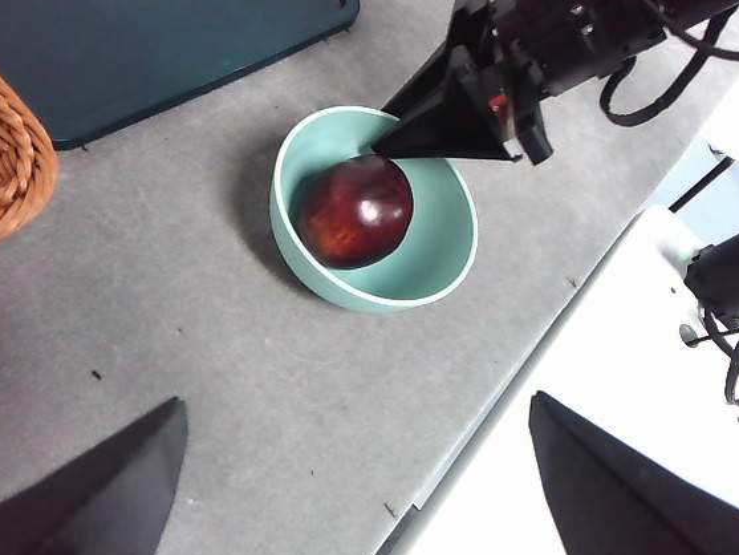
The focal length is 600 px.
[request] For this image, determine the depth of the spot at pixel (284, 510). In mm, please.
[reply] That's 291 mm.
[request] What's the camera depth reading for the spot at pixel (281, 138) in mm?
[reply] 377 mm or so.
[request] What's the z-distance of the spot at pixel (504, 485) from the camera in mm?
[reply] Close to 350 mm.
